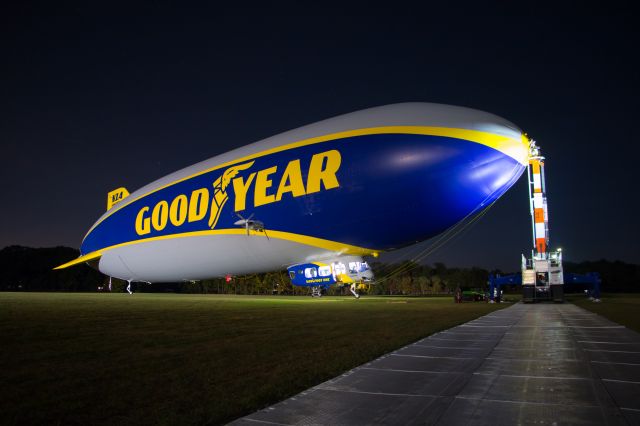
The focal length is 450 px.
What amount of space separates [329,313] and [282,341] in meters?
9.55

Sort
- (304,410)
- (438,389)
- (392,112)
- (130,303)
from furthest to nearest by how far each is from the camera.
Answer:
(130,303), (392,112), (438,389), (304,410)

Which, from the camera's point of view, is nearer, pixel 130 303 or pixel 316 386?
pixel 316 386

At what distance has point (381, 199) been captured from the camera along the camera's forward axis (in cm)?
1877

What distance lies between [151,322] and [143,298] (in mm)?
27749

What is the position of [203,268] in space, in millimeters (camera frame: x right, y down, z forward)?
(-7056, 3361, 27266)

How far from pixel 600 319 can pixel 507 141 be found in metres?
8.59

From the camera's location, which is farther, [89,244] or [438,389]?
[89,244]

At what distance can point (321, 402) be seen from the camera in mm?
5578

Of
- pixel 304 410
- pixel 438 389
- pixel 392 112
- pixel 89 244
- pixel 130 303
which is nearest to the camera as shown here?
pixel 304 410

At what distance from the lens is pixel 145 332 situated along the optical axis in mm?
13070

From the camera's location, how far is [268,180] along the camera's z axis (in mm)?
21719

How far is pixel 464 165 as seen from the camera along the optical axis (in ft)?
57.8

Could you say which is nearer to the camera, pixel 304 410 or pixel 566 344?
pixel 304 410

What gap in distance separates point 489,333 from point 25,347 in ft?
39.3

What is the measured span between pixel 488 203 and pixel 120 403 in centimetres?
1764

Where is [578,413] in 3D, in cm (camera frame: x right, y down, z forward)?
(291, 226, 507)

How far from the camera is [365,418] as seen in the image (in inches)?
195

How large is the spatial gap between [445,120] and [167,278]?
22767 mm

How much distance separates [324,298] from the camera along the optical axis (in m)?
44.3

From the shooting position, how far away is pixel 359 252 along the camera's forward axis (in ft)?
73.3

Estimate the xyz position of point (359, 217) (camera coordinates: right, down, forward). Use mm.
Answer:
(1723, 196, 19641)

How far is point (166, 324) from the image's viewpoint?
1550 centimetres
